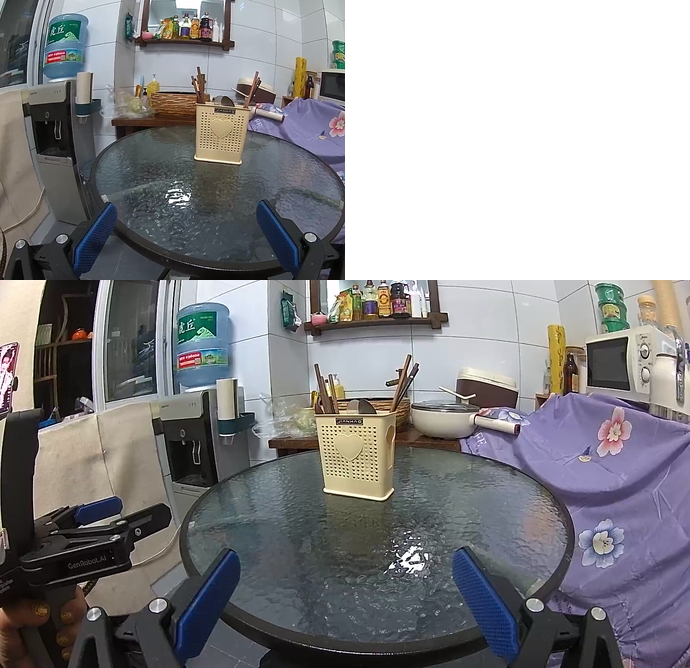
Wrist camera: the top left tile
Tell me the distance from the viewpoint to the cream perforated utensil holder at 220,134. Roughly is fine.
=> About 17 in
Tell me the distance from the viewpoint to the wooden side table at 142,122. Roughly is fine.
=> About 39 in
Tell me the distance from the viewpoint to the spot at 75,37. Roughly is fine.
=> About 29 in
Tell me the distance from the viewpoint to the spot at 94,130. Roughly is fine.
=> About 43 in
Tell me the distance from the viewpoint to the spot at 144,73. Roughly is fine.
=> About 53 in
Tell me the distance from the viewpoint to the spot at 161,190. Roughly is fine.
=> About 13 in
